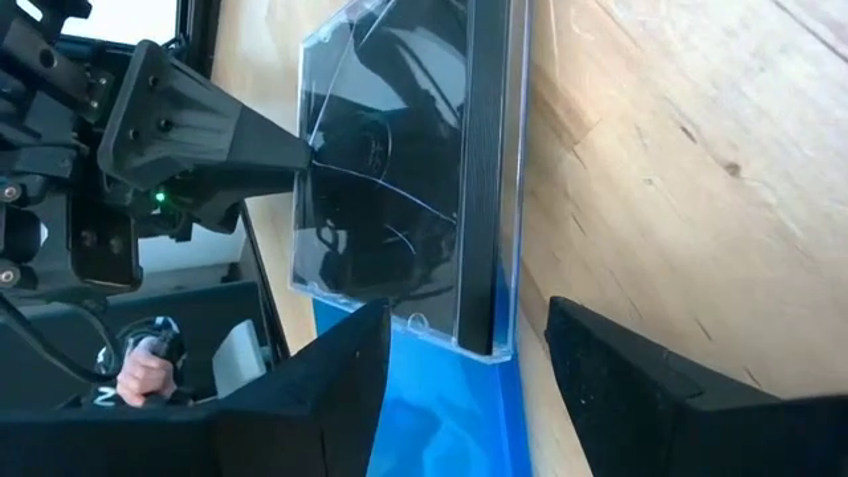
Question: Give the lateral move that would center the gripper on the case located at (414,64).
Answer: 1.4 cm left, approximately.

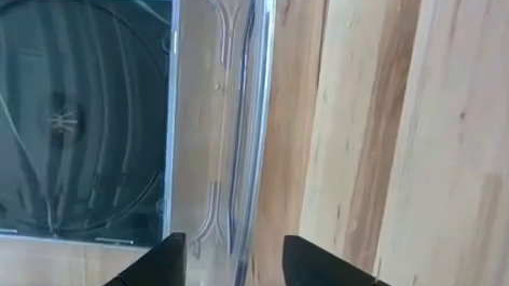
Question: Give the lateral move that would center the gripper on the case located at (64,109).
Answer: 8.8 cm left, approximately.

